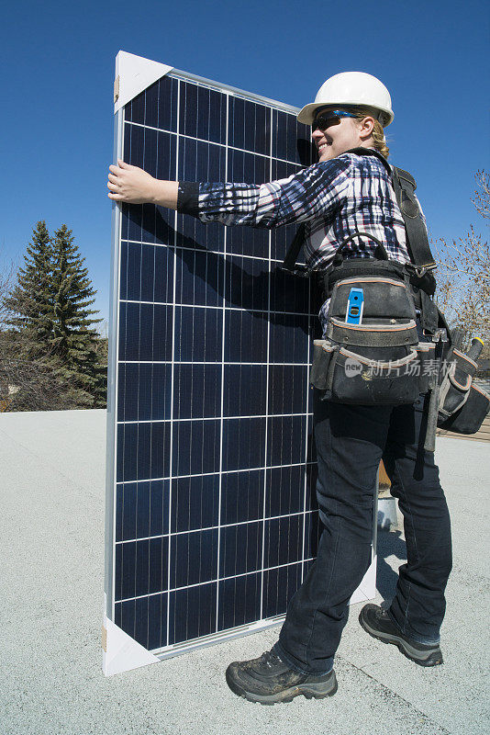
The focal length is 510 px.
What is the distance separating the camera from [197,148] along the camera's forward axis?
1.85m

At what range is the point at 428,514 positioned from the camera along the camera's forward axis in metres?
1.82

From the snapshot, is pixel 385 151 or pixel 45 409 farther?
pixel 45 409

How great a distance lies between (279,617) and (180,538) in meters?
0.61

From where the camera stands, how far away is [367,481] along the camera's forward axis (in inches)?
64.3

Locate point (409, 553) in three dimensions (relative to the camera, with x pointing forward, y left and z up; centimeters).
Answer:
(187, -61, -68)

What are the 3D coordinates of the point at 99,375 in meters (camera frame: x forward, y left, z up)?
(22.39, 6.43, -0.34)

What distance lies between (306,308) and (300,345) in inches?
6.3

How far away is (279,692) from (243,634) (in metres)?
0.41

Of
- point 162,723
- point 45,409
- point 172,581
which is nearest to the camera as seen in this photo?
point 162,723

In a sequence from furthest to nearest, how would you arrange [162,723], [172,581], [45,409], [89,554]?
[45,409]
[89,554]
[172,581]
[162,723]

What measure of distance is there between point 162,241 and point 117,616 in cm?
129

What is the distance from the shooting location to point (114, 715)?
4.88 feet

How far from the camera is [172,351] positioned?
1795 millimetres

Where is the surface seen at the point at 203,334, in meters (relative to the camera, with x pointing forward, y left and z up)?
(1.86, 0.15, 0.12)

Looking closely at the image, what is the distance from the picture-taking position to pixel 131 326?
171 centimetres

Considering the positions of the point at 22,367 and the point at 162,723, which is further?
the point at 22,367

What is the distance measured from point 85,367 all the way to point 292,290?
21.1 meters

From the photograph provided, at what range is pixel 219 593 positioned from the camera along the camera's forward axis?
6.31ft

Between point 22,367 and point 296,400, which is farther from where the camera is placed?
point 22,367

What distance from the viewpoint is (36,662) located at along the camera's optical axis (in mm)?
1768

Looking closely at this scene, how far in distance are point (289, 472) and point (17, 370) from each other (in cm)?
1721

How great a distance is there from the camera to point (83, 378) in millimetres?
20891
